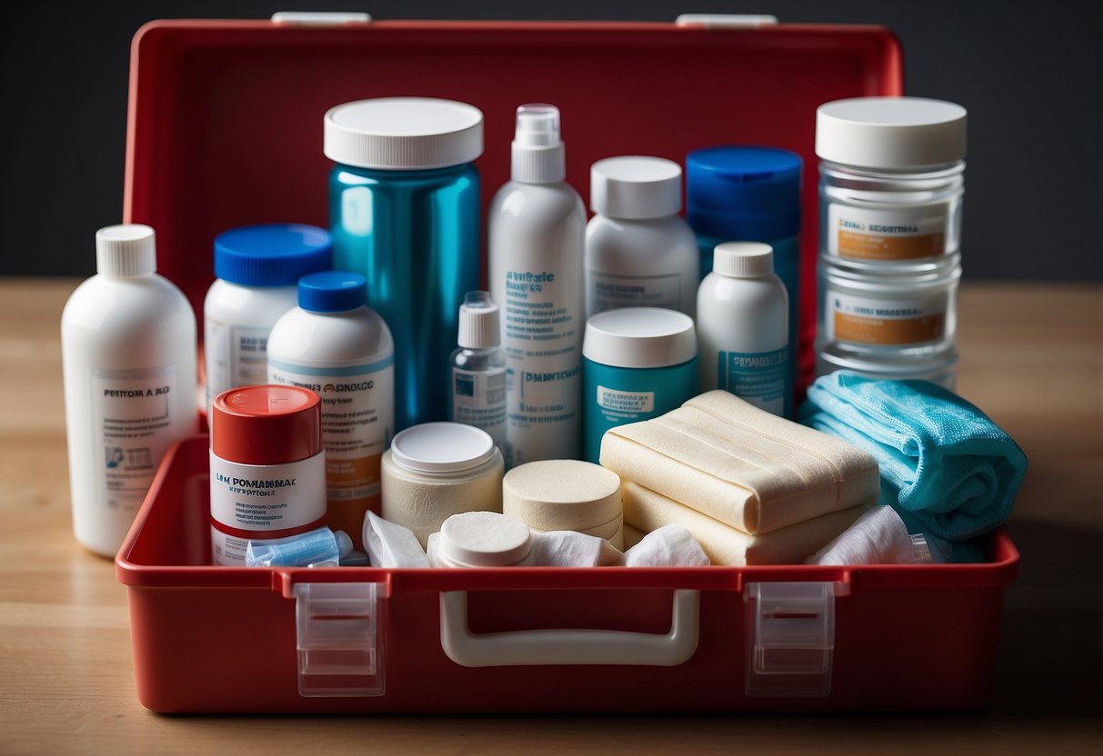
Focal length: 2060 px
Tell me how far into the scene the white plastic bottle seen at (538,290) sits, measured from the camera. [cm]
96.2 centimetres.

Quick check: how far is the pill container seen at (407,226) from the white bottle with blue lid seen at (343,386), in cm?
8.8 centimetres.

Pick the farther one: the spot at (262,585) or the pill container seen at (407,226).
The pill container seen at (407,226).

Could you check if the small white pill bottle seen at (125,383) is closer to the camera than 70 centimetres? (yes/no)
No.

